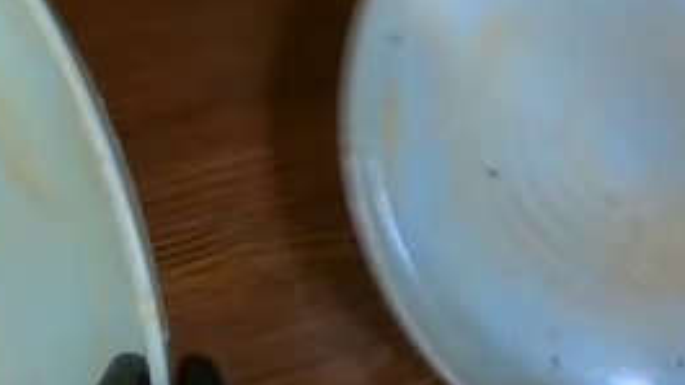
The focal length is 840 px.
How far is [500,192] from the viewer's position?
0.819ft

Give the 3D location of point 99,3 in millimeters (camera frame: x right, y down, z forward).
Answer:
(-65, -50, 215)

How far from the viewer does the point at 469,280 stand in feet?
0.81

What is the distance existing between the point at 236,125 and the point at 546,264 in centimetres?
9.5

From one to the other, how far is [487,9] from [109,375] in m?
0.19

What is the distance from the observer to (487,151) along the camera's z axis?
9.77 inches

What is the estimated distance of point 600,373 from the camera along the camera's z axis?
263mm

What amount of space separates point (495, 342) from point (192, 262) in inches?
3.38

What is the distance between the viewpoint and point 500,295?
0.822ft

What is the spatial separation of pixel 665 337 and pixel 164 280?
14.7 centimetres

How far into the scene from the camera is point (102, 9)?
0.21m

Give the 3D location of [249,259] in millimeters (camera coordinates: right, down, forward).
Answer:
(-26, 18, 230)

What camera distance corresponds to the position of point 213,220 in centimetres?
22.7

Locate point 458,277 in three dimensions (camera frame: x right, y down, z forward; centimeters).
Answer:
(3.0, 2.3, 24.7)

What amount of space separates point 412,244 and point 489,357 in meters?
0.04

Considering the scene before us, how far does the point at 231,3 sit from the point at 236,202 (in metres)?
0.06

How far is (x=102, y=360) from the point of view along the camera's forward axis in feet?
0.31

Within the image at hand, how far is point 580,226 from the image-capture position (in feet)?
0.84
